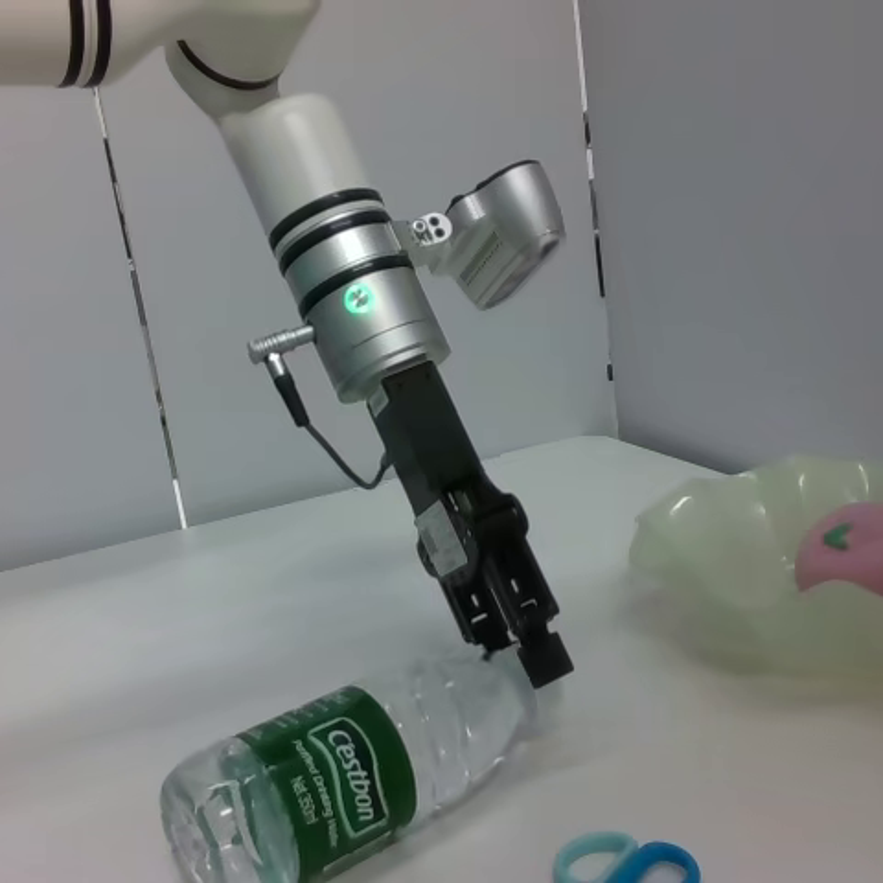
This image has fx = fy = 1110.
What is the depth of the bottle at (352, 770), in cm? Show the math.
True span ≈ 5.9 cm
Opposite edges: (321, 699), (385, 846)
Span in the image = √((385 - 321)² + (846 - 699)²) = 160 px
Depth = focal length × true span / span in the image = 1110 × 5.9 / 160 = 40.9 cm
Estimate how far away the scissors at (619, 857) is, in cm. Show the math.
True span ≈ 4.9 cm
Opposite edges: (556, 857), (692, 857)
Span in the image = 692 - 556 = 136 px
Depth = focal length × true span / span in the image = 1110 × 4.9 / 136 = 40.0 cm
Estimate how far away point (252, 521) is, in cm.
92.1
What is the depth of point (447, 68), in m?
0.92
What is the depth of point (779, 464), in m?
0.66
